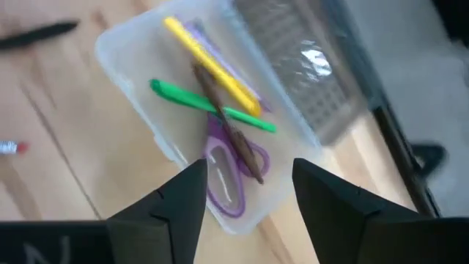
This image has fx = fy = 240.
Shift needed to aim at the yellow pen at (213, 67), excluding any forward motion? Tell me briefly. Approximately 3.3 centimeters to the left and 3.1 centimeters up.
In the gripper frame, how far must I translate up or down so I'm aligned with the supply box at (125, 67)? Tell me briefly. I'd say 3.4 centimeters up.
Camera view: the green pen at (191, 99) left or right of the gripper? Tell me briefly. Left.
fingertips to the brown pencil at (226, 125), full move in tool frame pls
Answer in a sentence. Go 1.9 centimeters to the left, 2.5 centimeters down and 14.0 centimeters forward.
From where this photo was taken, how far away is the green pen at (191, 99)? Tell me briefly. Close to 24.2 centimeters.
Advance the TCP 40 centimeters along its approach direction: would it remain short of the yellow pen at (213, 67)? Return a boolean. False
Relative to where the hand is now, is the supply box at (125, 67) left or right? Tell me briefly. My answer: left.
